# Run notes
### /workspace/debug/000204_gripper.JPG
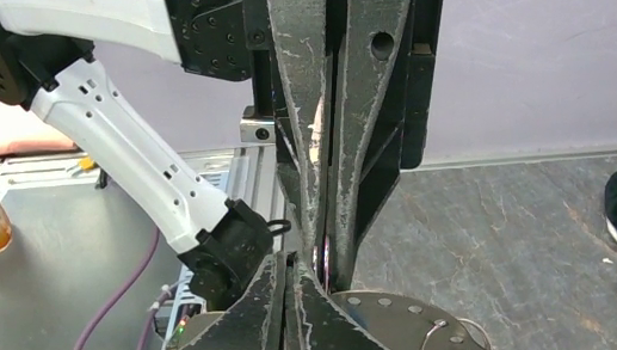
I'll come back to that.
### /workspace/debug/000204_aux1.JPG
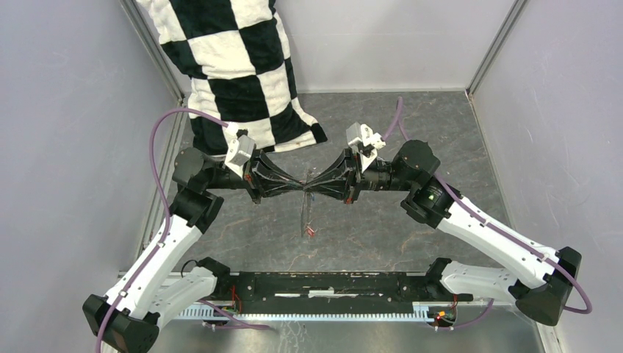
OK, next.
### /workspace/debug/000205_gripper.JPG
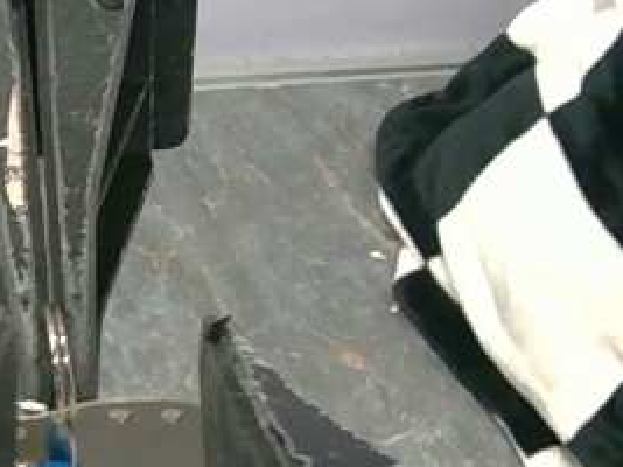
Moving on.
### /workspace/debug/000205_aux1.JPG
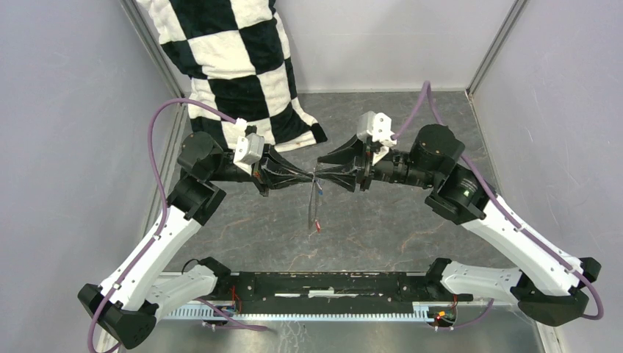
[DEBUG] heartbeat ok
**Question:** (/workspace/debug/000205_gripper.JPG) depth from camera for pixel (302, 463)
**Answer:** 9 cm or so.

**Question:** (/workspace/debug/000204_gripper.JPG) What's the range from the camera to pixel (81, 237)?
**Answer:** Depth: 72 cm.

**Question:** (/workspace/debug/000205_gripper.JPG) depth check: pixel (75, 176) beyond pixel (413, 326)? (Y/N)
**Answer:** N

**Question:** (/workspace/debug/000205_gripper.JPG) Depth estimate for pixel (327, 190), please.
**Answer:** Maybe 78 cm.

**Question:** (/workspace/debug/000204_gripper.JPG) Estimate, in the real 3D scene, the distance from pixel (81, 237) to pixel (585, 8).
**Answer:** My estimate is 74 cm.

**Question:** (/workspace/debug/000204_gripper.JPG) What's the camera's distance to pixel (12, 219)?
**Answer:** Roughly 77 cm.

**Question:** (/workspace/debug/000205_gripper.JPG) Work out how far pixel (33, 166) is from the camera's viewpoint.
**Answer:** Looks like 18 cm.

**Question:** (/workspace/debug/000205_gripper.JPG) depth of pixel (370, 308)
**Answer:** Somewhere near 72 cm.

